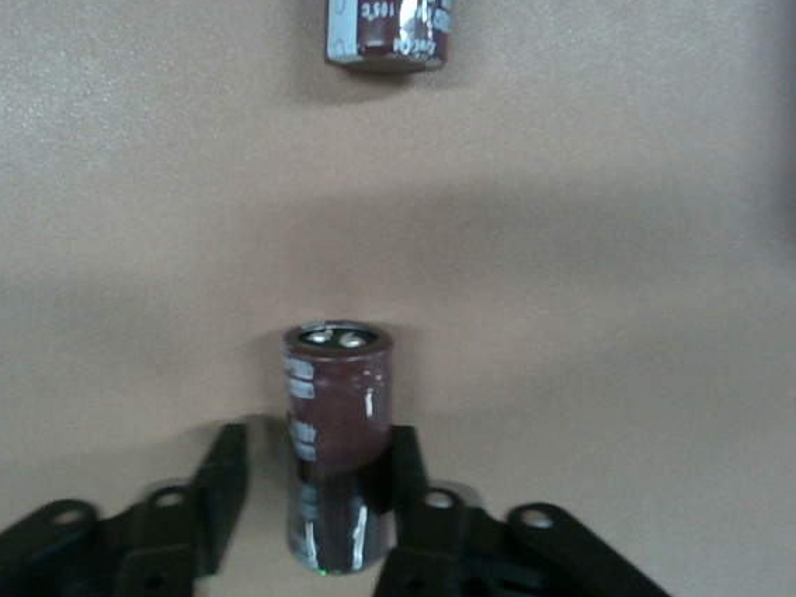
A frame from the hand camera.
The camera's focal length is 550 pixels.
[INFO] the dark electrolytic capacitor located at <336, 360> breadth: 25 mm.
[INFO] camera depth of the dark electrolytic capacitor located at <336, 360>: 131 mm.
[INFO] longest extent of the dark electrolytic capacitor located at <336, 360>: 65 mm.
